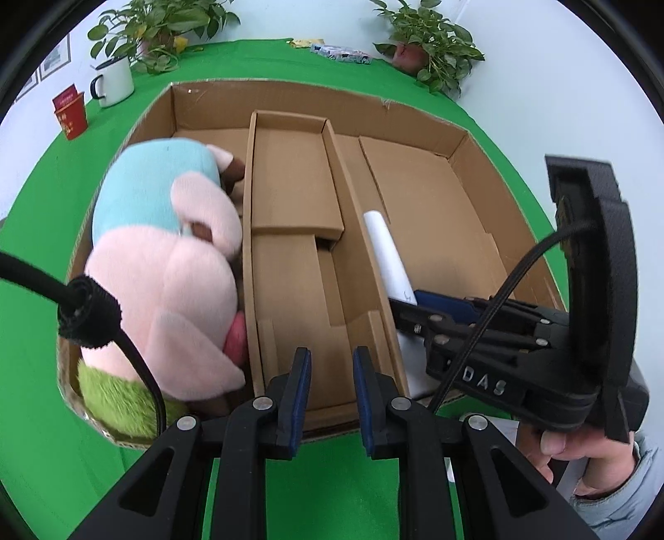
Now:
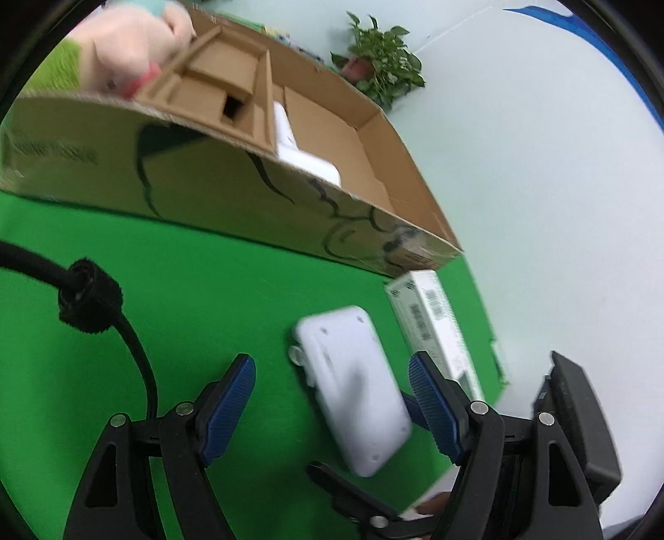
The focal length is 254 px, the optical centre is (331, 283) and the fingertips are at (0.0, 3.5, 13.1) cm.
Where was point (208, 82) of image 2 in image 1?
[287, 232]
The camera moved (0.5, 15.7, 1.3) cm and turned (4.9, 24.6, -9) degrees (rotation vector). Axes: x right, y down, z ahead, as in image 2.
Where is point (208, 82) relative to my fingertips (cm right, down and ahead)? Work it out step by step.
In image 1: (287, 232)
Lens distortion: too large to triangulate
Depth by eye ≈ 16.3 cm
Right of the camera ≈ -11.7 cm
Down from the camera ≈ -19.2 cm
From the fingertips = (right, down, depth) - fingertips = (-11.7, -19.2, 16.3) - (0.0, 3.5, 13.1) = (-11.7, -22.7, 3.2) cm
Is that point where the fingertips would close? no
